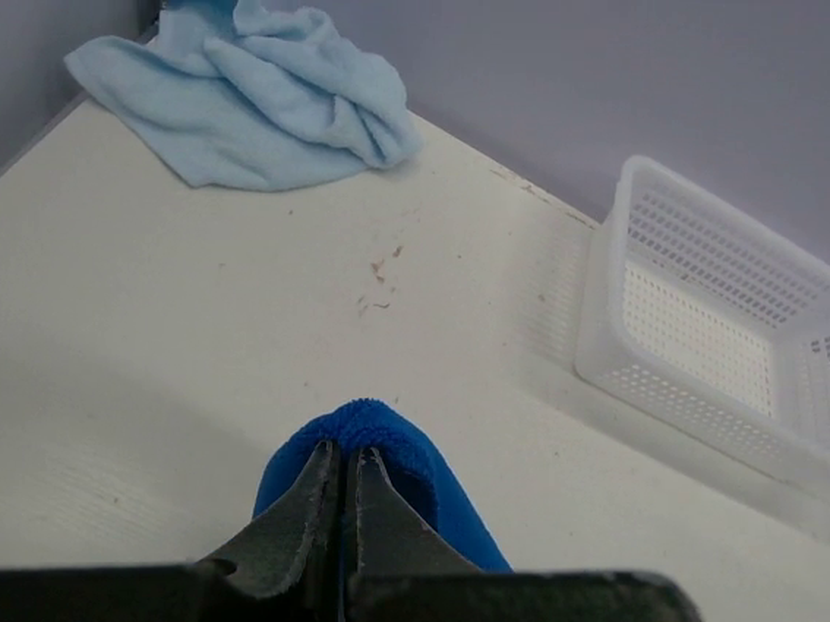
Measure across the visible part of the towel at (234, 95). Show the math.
Physical span ≈ 29.0 cm
Edge pixels: (92, 95), (404, 95)
Apparent span = 404 − 92 = 312 px
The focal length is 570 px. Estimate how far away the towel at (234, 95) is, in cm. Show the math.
Depth = focal length × physical span ÷ apparent span = 570 × 29.0 ÷ 312 = 53.0 cm
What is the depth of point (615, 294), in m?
0.48
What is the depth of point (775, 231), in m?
0.64
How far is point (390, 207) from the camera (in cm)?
57.3
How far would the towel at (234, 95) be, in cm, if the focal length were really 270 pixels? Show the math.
Depth = focal length × physical span ÷ apparent span = 270 × 29.0 ÷ 312 = 25.1 cm
